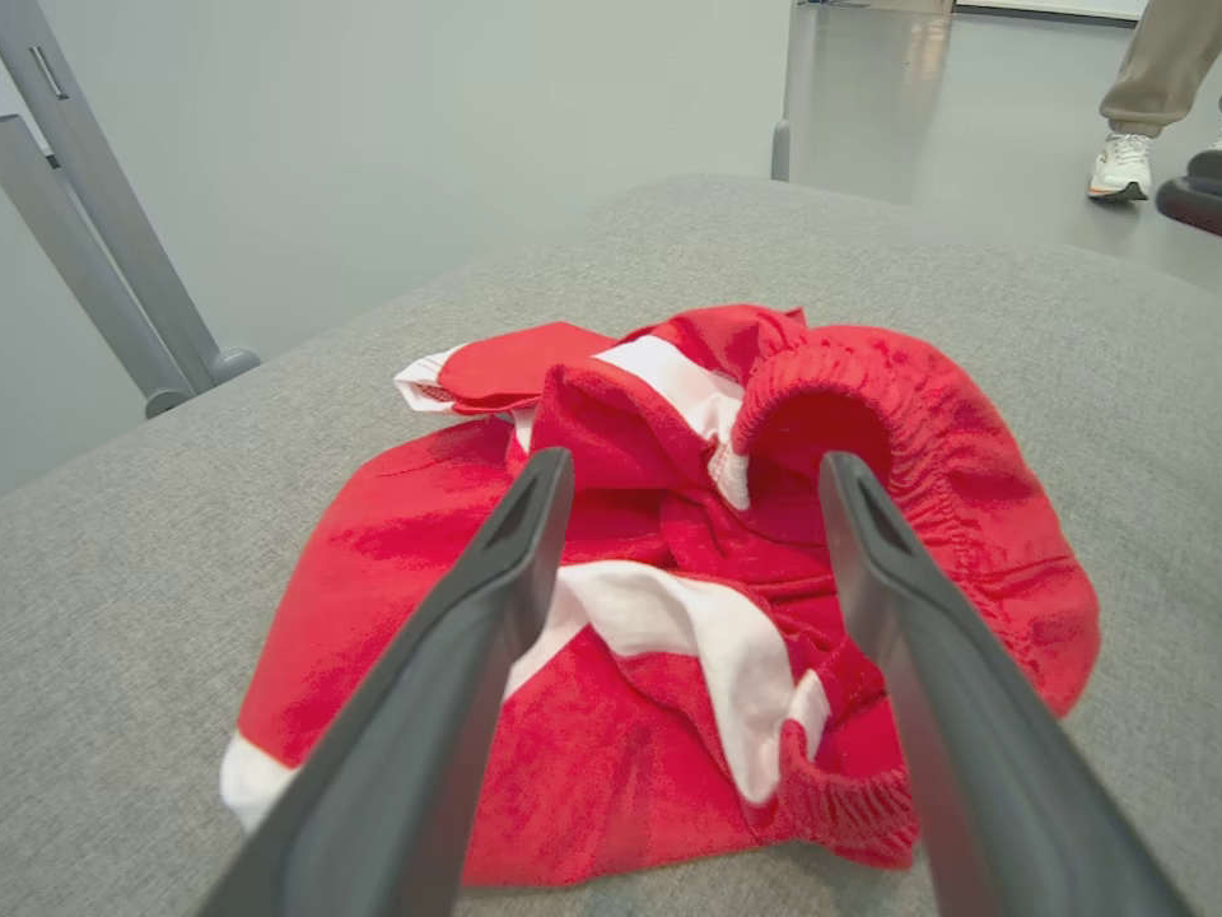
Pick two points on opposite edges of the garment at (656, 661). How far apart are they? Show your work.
Physical size ~ 14.1 cm
Edges: (640, 331), (667, 862)
Size in pixels = sqrt((667 - 640)**2 + (862 - 331)**2) = 532 px
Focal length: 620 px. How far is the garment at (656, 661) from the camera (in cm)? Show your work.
Depth = focal length * physical size / size in pixels = 620 * 14.1 / 532 = 16.4 cm
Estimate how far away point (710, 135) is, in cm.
100.3
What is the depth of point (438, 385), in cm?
21.6
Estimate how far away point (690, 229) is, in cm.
44.5
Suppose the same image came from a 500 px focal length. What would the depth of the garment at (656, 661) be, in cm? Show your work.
Depth = focal length * physical size / size in pixels = 500 * 14.1 / 532 = 13.3 cm
